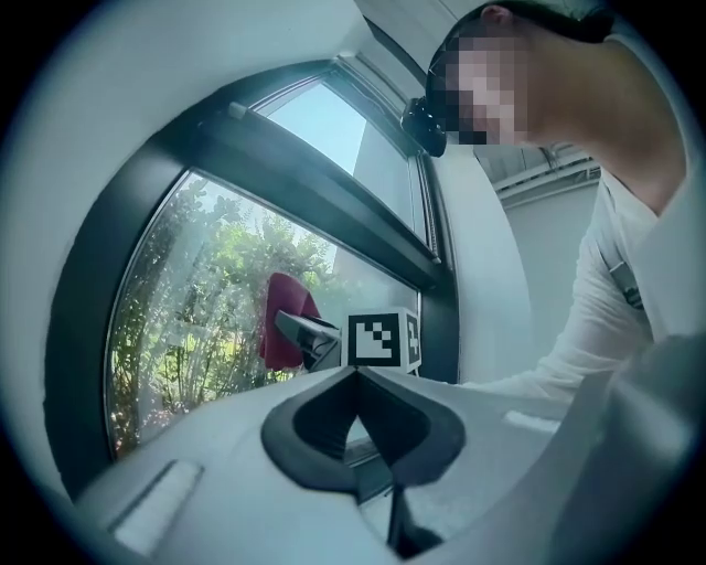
- Is it the cloth seen at 280,298 or the spot at 308,402 that's closer to the camera?
= spot at 308,402
- Based on this photo, what's the distance between the spot at 288,149 and the cloth seen at 280,298? Answer in meters.
= 0.269
- Tell me the distance from the camera to the spot at 231,247. Answer in meters.
= 0.262
- distance camera the spot at 370,360
Answer in meters.
= 0.155
- Find the depth of the spot at 321,183. Answer in meters.
= 0.285
- what is distance of the spot at 426,173 to the camera
Answer in meters.
= 0.718
- Tell me how far it is between the spot at 370,360 and the spot at 321,183. Answer in meters.
= 0.306
- Is the separation between the spot at 305,225 and the camera under 0.2 m? Return a boolean.
= false
